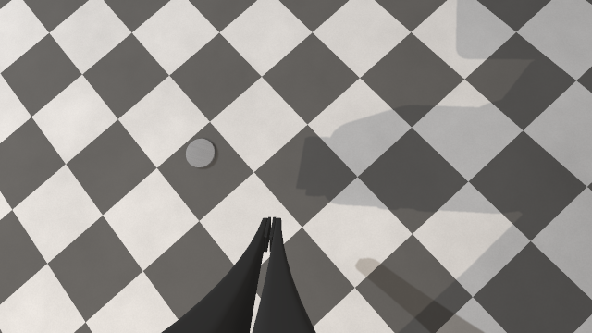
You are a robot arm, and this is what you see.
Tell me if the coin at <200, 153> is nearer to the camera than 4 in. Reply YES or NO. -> NO
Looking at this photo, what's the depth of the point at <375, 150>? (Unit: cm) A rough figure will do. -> 19
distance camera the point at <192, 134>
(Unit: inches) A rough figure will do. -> 8
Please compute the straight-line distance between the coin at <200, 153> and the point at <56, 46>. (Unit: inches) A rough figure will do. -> 6
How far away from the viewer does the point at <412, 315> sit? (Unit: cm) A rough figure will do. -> 17
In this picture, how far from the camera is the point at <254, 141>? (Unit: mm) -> 198
